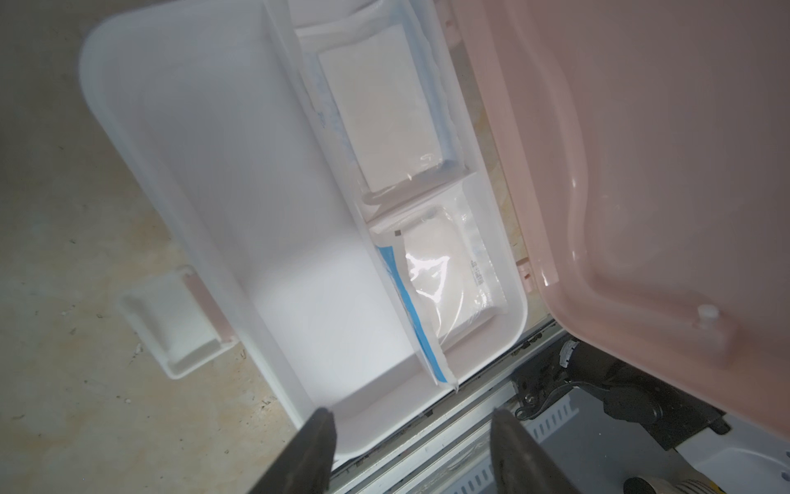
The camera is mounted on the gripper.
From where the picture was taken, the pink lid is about 4.5 inches away.
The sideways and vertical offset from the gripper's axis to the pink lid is 3.8 inches to the right and 3.7 inches up.
